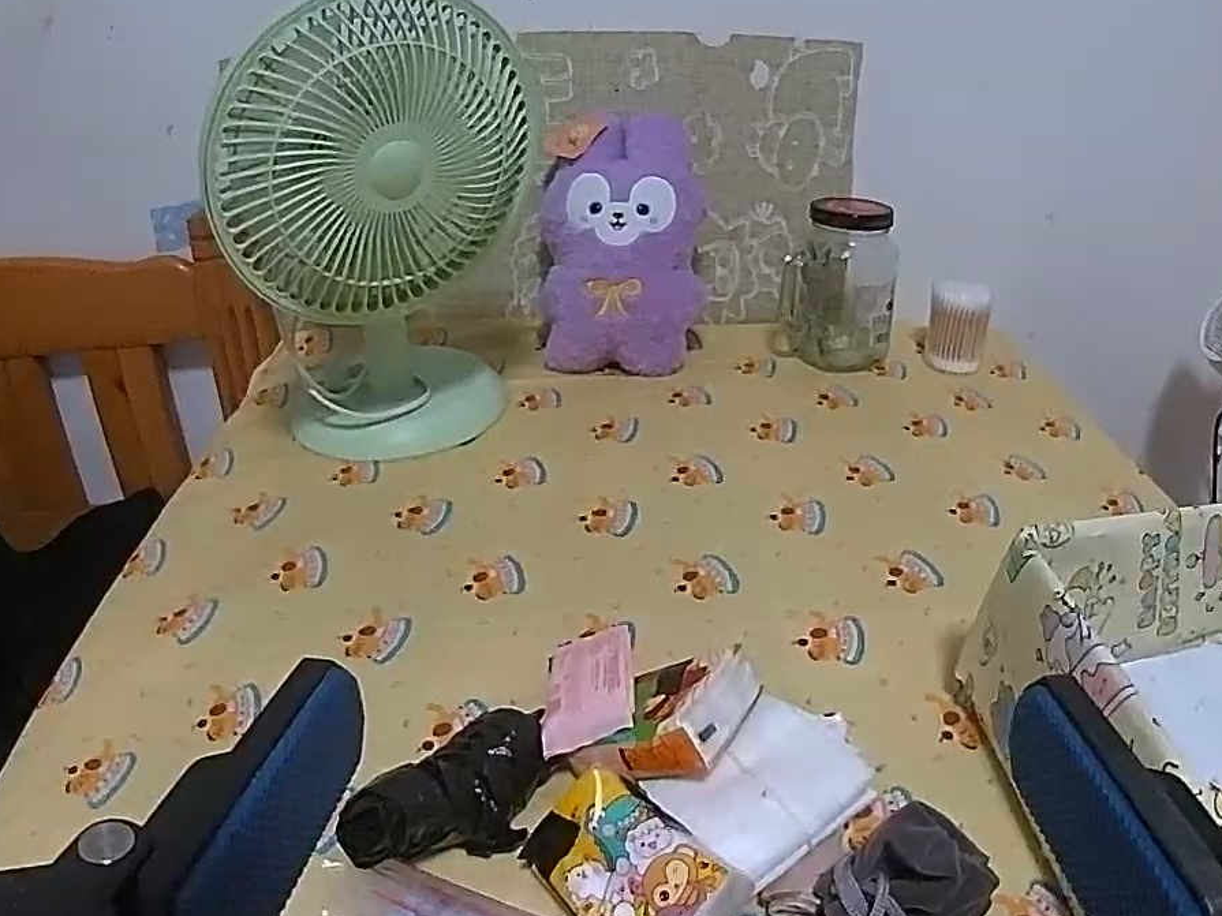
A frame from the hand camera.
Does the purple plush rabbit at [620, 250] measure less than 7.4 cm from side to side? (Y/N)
N
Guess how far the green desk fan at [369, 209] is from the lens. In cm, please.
The green desk fan at [369, 209] is at a depth of 45.2 cm.
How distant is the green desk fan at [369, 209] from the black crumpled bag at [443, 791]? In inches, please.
From the black crumpled bag at [443, 791] to the green desk fan at [369, 209] it is 12.9 in.
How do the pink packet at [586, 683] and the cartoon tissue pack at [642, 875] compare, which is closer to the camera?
Of the pink packet at [586, 683] and the cartoon tissue pack at [642, 875], nearest the camera position is the cartoon tissue pack.
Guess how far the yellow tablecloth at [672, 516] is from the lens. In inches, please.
The camera is separated from the yellow tablecloth at [672, 516] by 20.4 in.
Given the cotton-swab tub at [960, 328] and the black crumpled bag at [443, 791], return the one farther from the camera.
Out of the cotton-swab tub at [960, 328] and the black crumpled bag at [443, 791], the one further from the camera is the cotton-swab tub.
